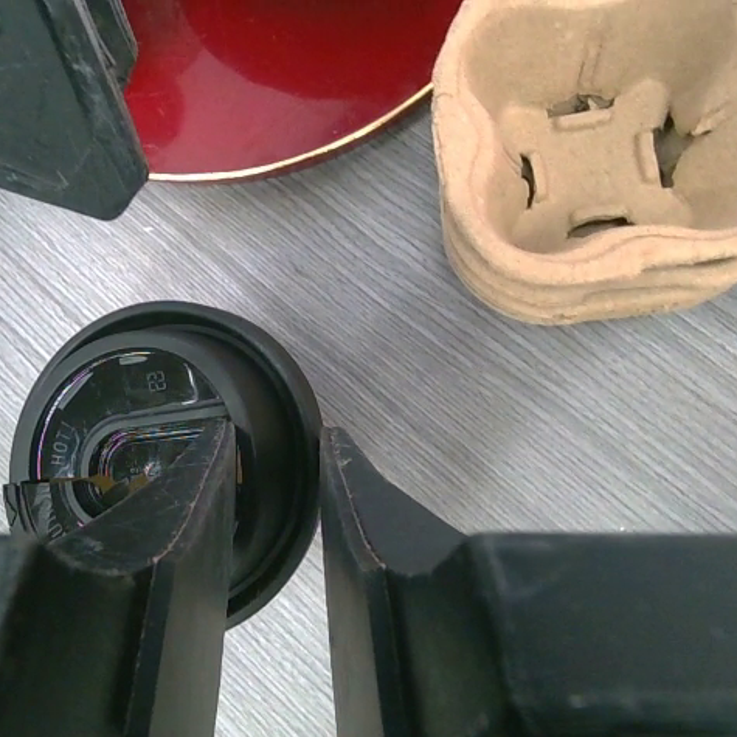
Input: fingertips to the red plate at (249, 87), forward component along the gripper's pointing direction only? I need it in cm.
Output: 20.0 cm
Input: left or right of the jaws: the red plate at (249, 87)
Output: left
